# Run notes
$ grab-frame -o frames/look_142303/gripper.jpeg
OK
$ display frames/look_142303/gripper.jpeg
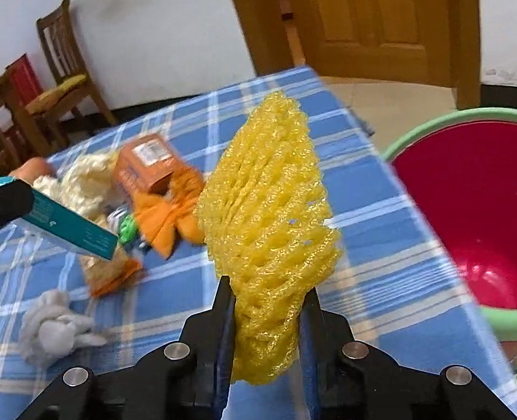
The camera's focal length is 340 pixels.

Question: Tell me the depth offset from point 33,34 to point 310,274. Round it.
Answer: -153 centimeters

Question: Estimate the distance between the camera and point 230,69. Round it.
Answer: 149 centimeters

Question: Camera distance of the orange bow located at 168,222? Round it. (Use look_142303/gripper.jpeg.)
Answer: 25 centimeters

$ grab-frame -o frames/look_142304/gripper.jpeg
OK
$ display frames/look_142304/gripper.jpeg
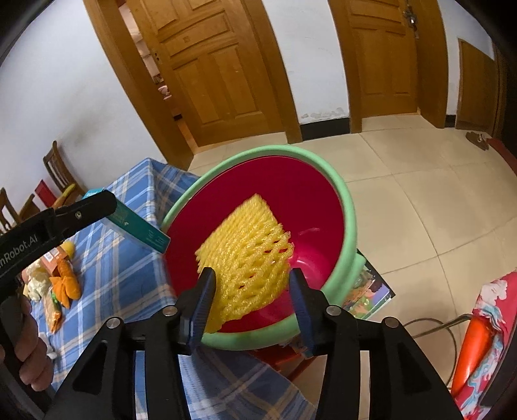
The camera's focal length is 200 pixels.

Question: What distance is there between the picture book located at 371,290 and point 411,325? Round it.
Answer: 36 centimeters

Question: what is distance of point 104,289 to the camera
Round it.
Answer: 18 centimeters

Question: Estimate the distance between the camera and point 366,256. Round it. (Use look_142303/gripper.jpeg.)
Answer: 21 centimeters

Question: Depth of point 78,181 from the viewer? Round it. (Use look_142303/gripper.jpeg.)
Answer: 27 centimeters

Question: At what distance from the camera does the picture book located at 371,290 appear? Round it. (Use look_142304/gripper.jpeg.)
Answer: 34 centimeters

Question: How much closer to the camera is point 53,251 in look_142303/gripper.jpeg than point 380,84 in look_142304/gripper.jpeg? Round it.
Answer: 74 centimeters

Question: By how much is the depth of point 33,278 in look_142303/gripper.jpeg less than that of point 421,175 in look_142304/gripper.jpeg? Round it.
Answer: 50 centimeters

